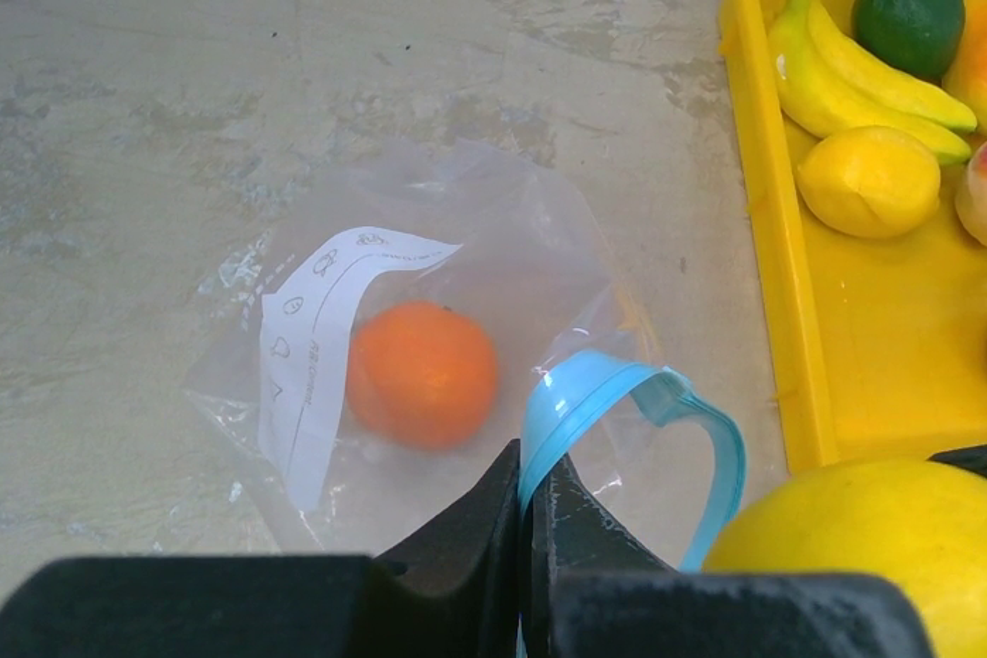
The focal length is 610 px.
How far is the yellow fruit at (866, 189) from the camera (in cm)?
36.9
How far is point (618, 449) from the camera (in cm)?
35.4
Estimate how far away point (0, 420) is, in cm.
30.9
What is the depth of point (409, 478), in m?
0.332
